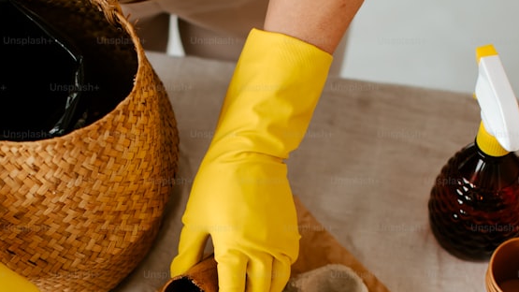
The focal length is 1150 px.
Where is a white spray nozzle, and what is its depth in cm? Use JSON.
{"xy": [497, 101], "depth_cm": 88.4}
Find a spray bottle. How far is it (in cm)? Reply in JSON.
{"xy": [483, 174], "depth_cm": 95.6}
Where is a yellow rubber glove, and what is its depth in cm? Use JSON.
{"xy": [254, 178], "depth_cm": 95.7}
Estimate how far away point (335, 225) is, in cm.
106.7
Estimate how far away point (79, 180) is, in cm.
86.8
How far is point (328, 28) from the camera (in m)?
0.947
